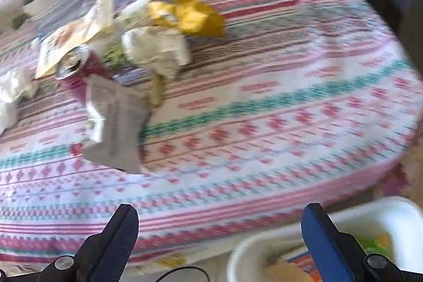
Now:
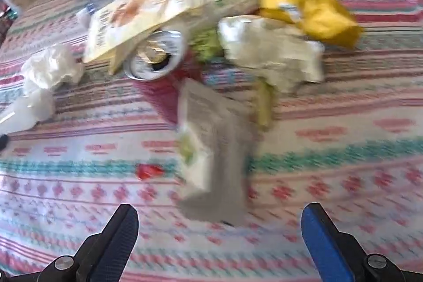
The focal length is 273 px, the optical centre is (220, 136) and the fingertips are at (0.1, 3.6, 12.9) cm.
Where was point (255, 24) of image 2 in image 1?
[141, 31]
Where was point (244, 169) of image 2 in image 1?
[139, 136]
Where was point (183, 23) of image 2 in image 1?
[101, 40]
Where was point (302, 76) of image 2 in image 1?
[176, 62]
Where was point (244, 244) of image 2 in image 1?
[140, 190]
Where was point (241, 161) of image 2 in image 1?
[137, 131]
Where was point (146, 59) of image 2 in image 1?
[67, 65]
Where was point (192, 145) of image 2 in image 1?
[93, 117]
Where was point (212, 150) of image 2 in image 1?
[105, 117]
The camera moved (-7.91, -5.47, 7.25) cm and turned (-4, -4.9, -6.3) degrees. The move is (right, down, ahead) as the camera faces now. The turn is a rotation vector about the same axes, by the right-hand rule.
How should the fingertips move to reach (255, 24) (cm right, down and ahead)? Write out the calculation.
Same point in image 1: (141, 31)
Lens distortion: too large to triangulate
Depth by eye ~ 20.7 cm
Right of the camera ~ 2.8 cm
Down from the camera ~ -9.1 cm
From the fingertips = (right, down, depth) - fingertips = (2.8, -9.1, 20.7) - (0.1, 3.6, 12.9) = (2.7, -12.7, 7.8) cm
Would closing now pinch that exact spot? no
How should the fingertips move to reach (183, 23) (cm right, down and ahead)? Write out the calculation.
Same point in image 1: (101, 40)
Lens distortion: too large to triangulate
Depth by eye ~ 25.6 cm
Right of the camera ~ -3.8 cm
Down from the camera ~ -11.4 cm
From the fingertips = (right, down, depth) - fingertips = (-3.8, -11.4, 25.6) - (0.1, 3.6, 12.9) = (-3.9, -15.0, 12.7) cm
Would closing now pinch that exact spot? no
